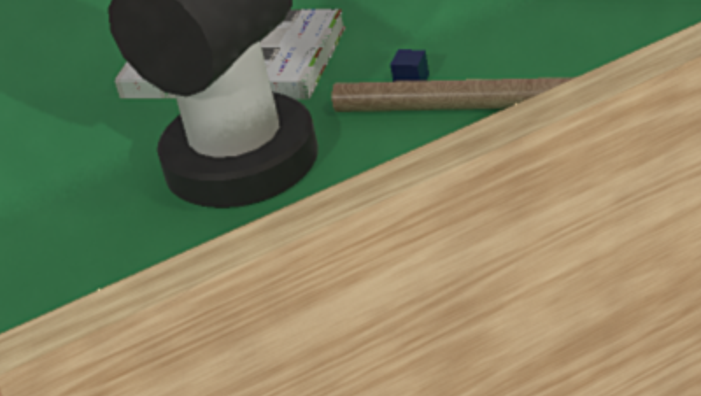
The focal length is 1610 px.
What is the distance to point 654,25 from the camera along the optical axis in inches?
56.89

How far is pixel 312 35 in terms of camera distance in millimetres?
1491

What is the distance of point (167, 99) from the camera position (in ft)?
4.85

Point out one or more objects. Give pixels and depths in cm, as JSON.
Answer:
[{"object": "cube", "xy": [409, 65], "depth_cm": 140.9}]

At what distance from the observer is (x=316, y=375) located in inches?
23.25

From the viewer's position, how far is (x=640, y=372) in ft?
2.23

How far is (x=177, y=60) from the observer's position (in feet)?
4.11

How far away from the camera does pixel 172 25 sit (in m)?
1.23
